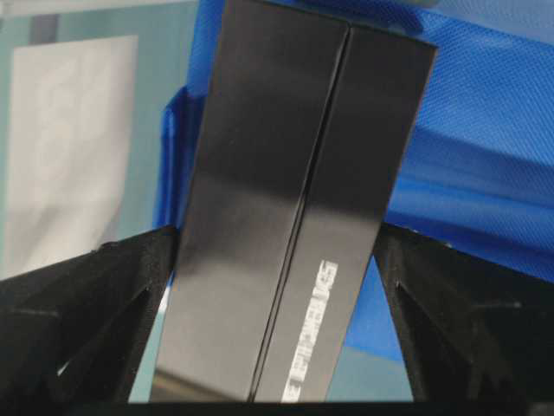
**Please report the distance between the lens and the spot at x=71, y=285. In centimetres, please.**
Roughly 10.4 cm.

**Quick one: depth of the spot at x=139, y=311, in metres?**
Estimated at 0.138 m.

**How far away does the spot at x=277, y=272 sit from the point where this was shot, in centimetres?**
The spot at x=277, y=272 sits about 15.5 cm away.

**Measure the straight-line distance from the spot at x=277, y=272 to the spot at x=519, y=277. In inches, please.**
Approximately 2.7 in.

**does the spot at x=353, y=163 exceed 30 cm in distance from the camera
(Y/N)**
N.

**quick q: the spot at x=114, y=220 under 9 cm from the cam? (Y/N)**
N.

